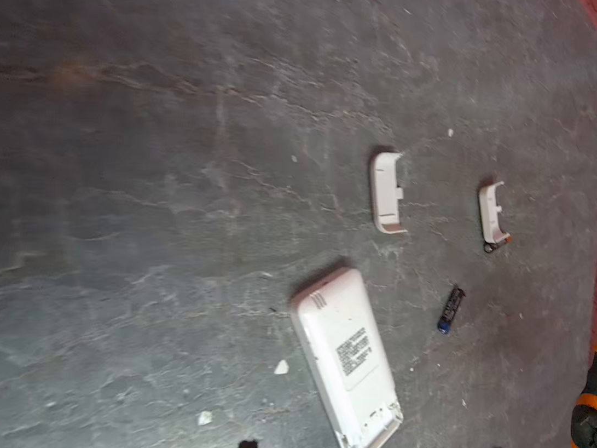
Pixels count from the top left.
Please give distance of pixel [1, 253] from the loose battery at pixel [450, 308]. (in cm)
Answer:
29.7 cm.
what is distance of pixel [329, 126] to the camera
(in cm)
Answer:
25.5 cm.
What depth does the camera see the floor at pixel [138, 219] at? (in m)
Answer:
0.195 m.
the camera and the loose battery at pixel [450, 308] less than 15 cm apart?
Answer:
No.
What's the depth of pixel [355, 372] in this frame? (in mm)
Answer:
238 mm.
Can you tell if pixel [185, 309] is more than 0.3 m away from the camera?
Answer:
No.
